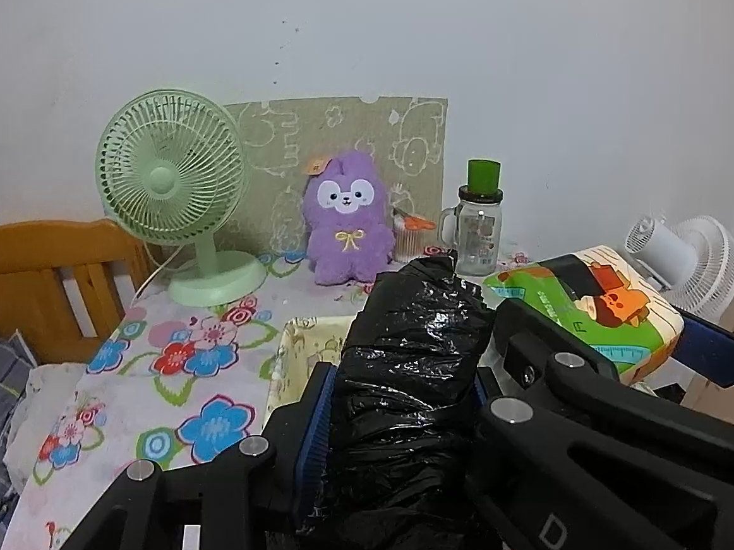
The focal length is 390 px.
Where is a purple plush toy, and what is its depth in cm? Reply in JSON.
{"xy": [352, 240], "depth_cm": 58.9}
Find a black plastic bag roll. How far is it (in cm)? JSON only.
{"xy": [394, 545], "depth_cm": 7.1}
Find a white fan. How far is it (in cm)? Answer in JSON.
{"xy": [696, 260], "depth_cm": 65.3}
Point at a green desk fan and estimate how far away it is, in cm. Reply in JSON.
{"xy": [173, 166], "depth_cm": 40.2}
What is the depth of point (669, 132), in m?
0.73
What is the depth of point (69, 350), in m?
0.68
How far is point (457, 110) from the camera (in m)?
0.66
